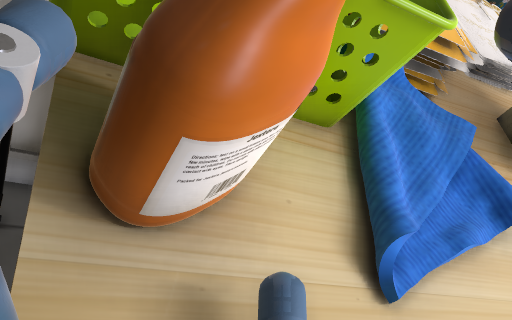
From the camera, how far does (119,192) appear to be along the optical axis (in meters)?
0.178

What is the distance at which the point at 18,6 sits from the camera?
0.346ft

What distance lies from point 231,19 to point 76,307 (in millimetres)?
115

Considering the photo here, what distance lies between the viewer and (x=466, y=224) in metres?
0.302

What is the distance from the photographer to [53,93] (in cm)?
21.7

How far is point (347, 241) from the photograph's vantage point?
0.820 feet

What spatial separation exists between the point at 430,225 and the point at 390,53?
11.2 centimetres

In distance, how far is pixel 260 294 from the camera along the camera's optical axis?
0.561 ft

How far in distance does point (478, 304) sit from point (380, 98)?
5.79 inches

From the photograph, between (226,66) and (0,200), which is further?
(0,200)

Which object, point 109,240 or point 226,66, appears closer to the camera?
point 226,66

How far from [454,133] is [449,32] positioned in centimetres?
11.1

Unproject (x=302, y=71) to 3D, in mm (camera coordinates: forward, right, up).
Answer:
(157, 16, 31)

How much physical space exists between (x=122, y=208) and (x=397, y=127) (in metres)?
0.212

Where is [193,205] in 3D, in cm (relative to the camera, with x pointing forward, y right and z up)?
(19.3, -2.6, -1.9)

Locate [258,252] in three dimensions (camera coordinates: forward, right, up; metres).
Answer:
(0.217, 0.001, -0.044)

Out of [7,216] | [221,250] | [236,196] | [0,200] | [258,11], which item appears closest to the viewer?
[258,11]

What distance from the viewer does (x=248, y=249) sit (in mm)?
215

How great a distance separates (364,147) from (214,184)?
0.453 feet

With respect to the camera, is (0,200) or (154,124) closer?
(154,124)

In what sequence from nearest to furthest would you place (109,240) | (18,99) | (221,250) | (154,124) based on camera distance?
1. (18,99)
2. (154,124)
3. (109,240)
4. (221,250)

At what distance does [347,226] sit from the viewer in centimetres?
25.7

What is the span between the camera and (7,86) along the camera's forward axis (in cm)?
8.8
